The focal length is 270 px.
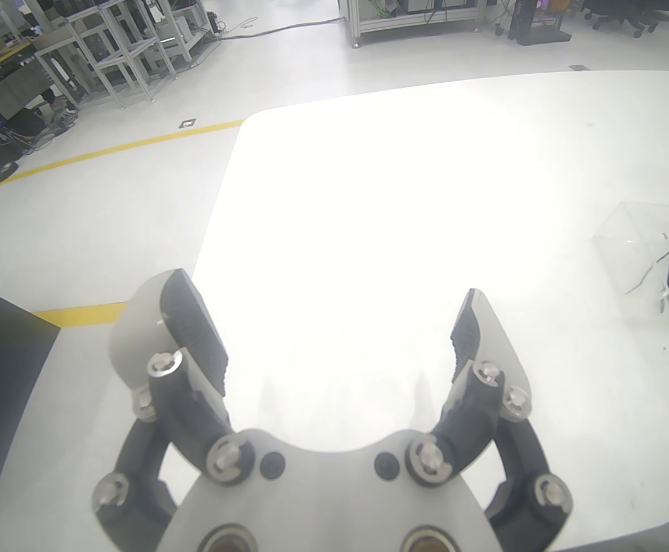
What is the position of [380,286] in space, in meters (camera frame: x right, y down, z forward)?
(0.042, 0.010, 0.247)

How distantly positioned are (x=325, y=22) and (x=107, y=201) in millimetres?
3258

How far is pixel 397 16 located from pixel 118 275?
3.111 m

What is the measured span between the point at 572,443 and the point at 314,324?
7.79 inches

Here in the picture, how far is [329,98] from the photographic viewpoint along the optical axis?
200.9 cm

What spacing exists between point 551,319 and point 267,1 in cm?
598.9

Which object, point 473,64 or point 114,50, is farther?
point 114,50

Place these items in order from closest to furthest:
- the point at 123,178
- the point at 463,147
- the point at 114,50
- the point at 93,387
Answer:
the point at 463,147 < the point at 93,387 < the point at 123,178 < the point at 114,50

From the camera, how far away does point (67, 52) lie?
262.4 centimetres

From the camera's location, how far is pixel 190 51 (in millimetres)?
3133

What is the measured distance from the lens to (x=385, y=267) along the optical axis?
0.850ft

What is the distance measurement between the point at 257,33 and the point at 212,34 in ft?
2.380

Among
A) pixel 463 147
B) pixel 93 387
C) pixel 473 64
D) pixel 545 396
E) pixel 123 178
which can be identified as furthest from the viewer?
pixel 473 64

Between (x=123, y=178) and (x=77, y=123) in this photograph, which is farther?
(x=77, y=123)

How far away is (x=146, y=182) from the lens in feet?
5.571

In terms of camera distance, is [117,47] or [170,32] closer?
[117,47]

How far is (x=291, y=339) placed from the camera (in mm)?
229

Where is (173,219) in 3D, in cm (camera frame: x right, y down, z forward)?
(-87.6, -30.5, 143.9)

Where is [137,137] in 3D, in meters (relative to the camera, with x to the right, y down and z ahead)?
(-1.598, -1.122, 2.103)

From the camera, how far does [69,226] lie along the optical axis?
1.565 meters

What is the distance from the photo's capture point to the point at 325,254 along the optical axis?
27.8cm

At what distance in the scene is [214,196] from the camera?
1498 mm

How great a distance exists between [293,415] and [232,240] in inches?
8.01
